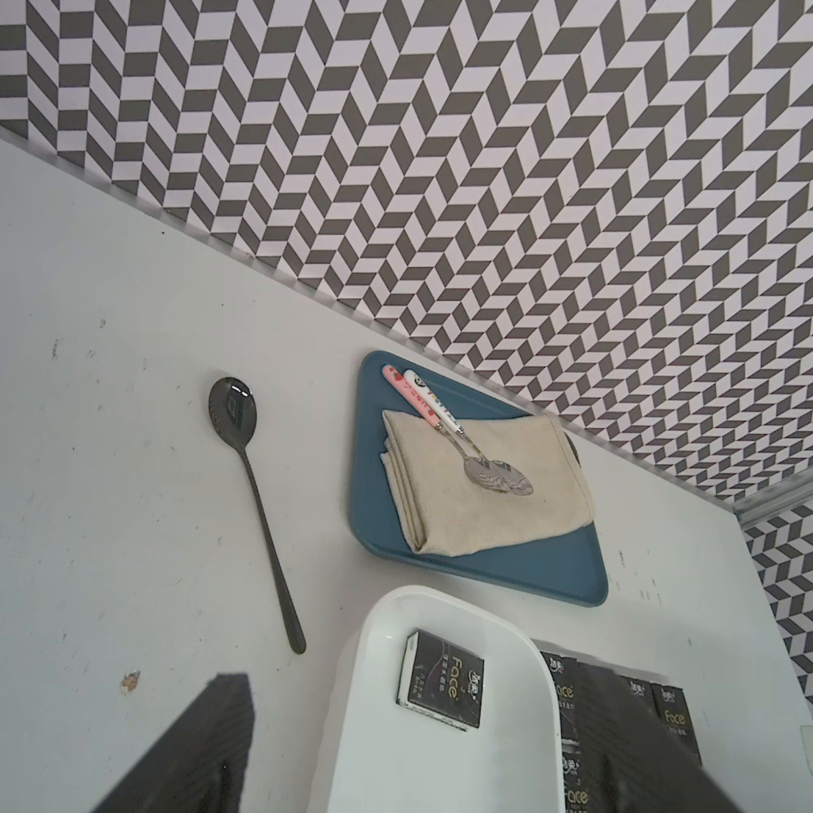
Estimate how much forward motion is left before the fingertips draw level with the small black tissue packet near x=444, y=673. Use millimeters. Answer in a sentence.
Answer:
Only counting the approach direction, the small black tissue packet near x=444, y=673 is forward of the fingertip plane by 180 millimetres.
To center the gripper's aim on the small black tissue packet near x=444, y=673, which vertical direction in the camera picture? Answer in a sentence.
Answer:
In the gripper's camera frame, the direction toward the small black tissue packet near x=444, y=673 is down.
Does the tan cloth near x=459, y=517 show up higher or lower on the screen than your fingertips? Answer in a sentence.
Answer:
In the image, the tan cloth near x=459, y=517 appears higher than the fingertips.
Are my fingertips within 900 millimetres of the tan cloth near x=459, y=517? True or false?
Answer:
True
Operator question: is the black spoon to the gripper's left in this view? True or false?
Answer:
True
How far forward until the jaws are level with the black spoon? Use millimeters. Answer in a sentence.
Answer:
Looking down the gripper's axis, the fingertips are behind the black spoon by 308 millimetres.
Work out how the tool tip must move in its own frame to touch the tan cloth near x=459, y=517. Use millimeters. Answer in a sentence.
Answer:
The fingertips will meet the tan cloth near x=459, y=517 after a gripper-frame move of 74 millimetres right, 220 millimetres down and 304 millimetres forward.
